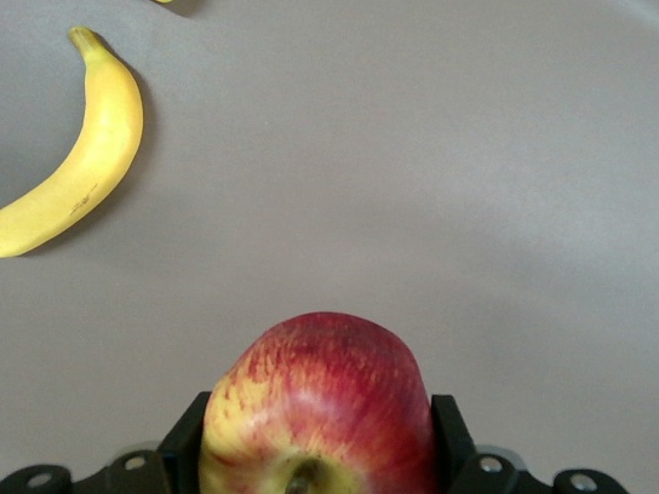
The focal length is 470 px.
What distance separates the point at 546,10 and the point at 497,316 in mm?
266

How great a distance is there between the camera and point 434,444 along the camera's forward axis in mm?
130

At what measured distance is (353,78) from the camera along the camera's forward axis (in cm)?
37.9

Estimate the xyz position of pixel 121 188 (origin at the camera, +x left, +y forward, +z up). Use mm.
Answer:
(169, 392, 48)

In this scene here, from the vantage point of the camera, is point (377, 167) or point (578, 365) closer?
point (377, 167)

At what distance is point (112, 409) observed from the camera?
43.6 cm

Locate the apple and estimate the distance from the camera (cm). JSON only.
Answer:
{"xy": [317, 431], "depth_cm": 11.9}

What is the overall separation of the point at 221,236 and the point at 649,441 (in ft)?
1.589

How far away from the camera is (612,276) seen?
426mm

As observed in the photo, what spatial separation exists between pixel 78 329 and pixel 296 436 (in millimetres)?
366

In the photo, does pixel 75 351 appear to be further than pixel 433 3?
Yes

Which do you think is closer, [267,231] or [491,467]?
[491,467]

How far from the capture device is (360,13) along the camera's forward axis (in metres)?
0.369

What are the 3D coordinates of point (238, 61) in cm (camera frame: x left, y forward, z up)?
(7.2, 37.4, 14.6)

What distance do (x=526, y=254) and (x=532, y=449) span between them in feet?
0.685

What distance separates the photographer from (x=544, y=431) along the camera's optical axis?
18.18 inches

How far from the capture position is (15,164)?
386mm

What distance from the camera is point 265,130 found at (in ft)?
1.268
